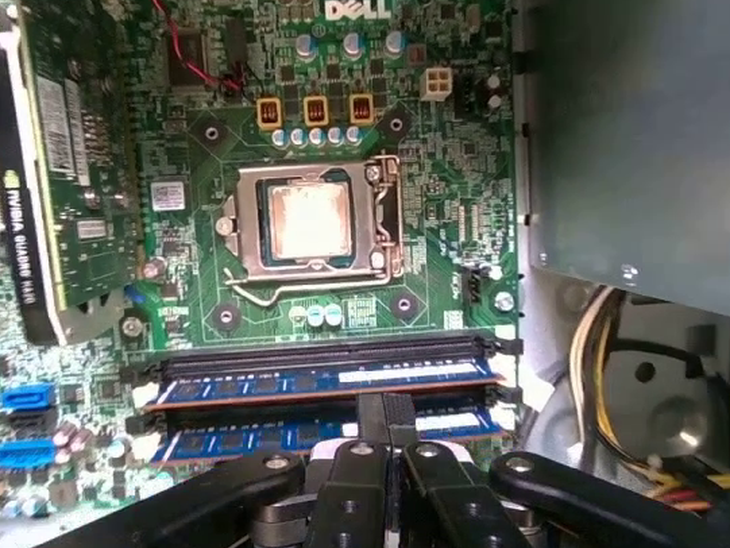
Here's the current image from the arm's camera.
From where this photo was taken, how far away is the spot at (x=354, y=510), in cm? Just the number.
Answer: 9.2
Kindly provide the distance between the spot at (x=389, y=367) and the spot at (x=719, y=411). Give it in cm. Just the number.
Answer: 16.6
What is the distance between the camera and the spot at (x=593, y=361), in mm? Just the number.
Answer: 240
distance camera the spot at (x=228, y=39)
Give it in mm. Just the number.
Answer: 207
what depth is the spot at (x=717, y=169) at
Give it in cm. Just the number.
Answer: 12.9
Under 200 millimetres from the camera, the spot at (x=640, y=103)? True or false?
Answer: True
